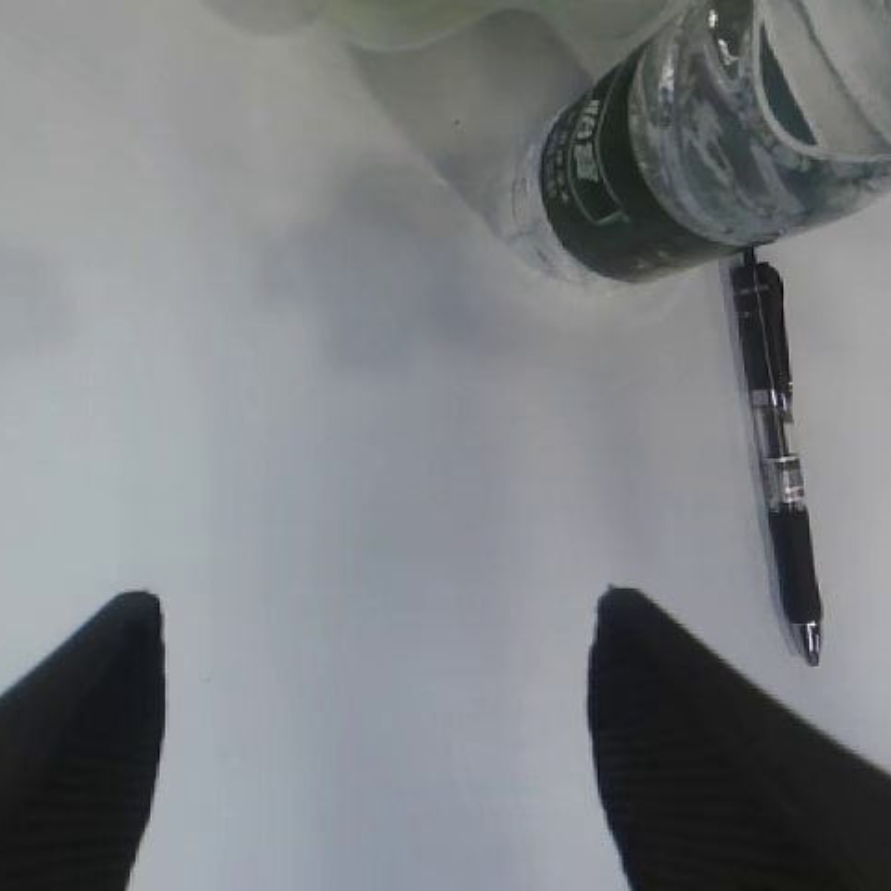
### left or right of the jaws: the green label
right

### How far must I translate sideways so my jaws align with the bottle at [760, 119] (inches)? A rough figure will do.
3 right

### How far is the black pen displaced sideways from the gripper fingers (inches)? A rough figure will do.
5 right

### If the gripper moves 10 inches in the direction it points, is it still short of the green label, or not?
no

### How far must the jaws travel forward to reach the level of the black pen (inches)? A rough figure will do. Leave out the unit.
8

